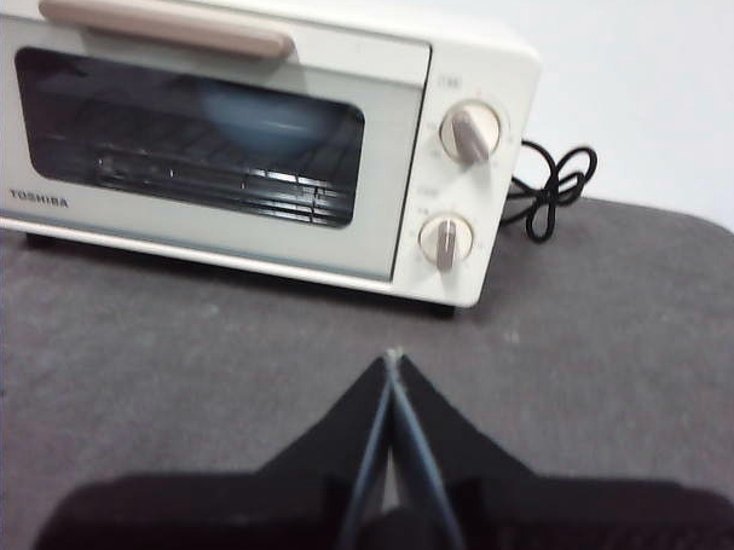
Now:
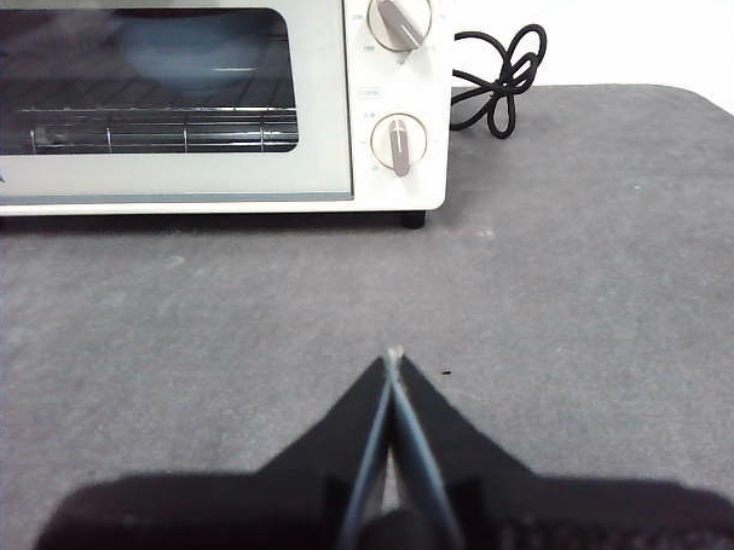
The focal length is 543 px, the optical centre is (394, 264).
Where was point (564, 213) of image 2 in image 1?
[590, 331]
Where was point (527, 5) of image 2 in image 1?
[579, 121]
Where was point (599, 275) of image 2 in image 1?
[619, 403]
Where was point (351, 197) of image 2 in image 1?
[389, 281]
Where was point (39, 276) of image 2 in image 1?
[78, 301]
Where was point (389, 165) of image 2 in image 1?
[433, 259]
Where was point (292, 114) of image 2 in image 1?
[347, 192]
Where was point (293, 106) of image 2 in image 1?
[351, 188]
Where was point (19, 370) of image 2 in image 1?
[43, 396]
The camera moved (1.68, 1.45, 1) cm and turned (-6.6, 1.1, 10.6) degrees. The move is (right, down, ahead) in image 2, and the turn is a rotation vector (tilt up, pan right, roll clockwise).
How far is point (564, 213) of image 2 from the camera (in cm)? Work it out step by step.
In image 1: (590, 331)
Lens distortion: small
Corrected for the turn = (590, 331) rotated by (6.6, -1.1, -10.6) degrees = (581, 232)
Shift in y = 232 − 213 = 19 px
Pixels from centre = 232 − 264 = -32 px
Depth = (focal length × move down − pixels from centre × move ahead) / shift = (543 × 1.45 − (-32) × 1) / 19 = (787.35 − (-32)) / 19 = 819.35 / 19 = 43.1 cm
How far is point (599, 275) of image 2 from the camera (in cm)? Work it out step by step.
In image 1: (619, 403)
Lens distortion: small
Corrected for the turn = (619, 403) rotated by (6.6, -1.1, -10.6) degrees = (618, 296)
Shift in y = 296 − 275 = 21 px
Pixels from centre = 296 − 264 = 32 px
Depth = (focal length × move down − pixels from centre × move ahead) / shift = (543 × 1.45 − 32 × 1) / 21 = (787.35 − 32) / 21 = 755.35 / 21 = 36.0 cm
